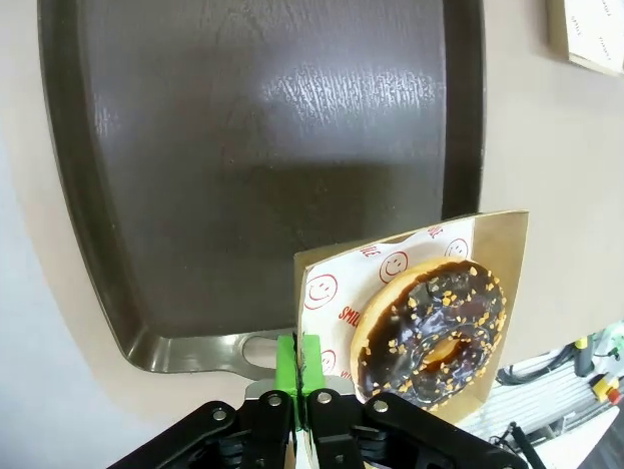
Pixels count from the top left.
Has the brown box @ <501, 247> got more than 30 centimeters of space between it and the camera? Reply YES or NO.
NO
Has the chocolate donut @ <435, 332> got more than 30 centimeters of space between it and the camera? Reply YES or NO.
NO
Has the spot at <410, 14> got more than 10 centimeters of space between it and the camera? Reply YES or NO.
YES
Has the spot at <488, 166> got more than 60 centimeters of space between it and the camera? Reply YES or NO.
NO
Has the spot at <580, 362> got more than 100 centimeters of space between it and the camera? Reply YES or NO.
NO
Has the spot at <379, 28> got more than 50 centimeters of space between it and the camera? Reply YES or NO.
NO
